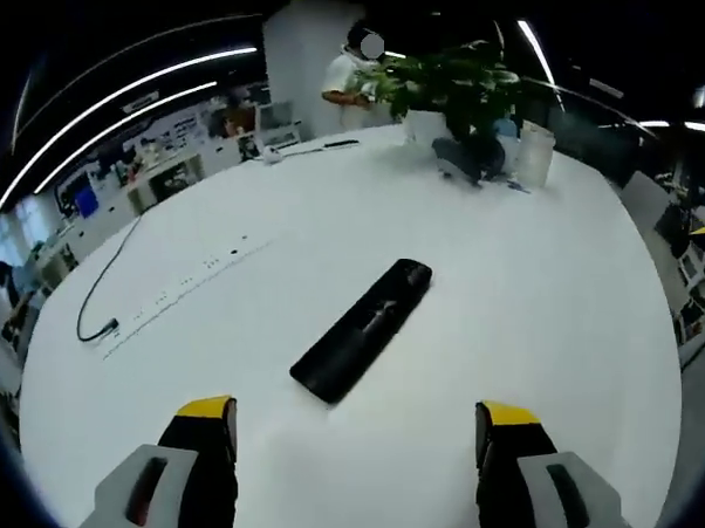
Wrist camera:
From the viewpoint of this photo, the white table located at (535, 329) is 17.2 centimeters away.
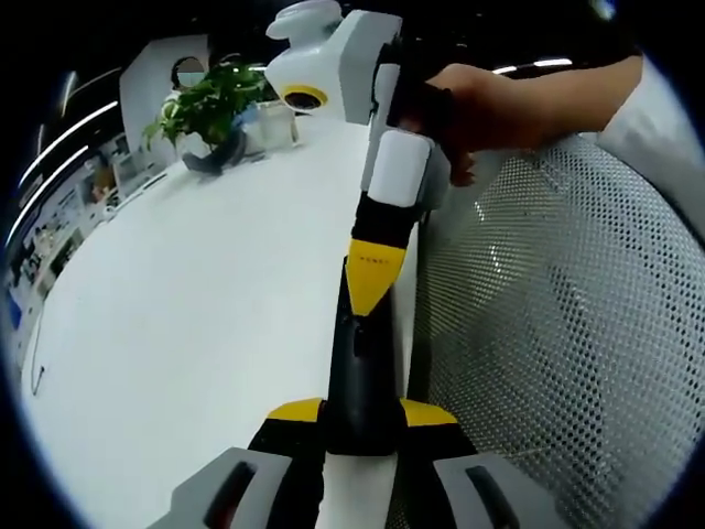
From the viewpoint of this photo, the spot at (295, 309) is 17.2 centimeters away.
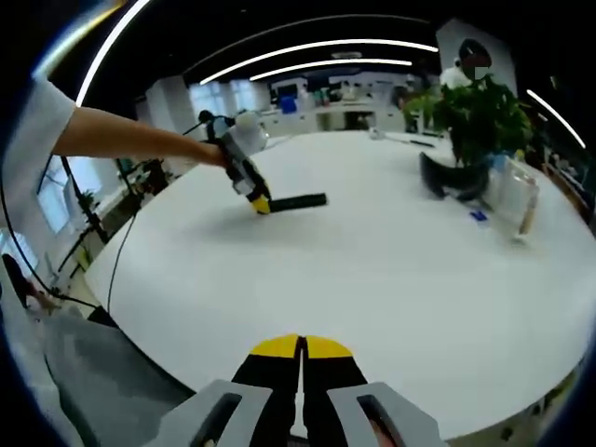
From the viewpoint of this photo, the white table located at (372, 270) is 25.6 centimeters away.
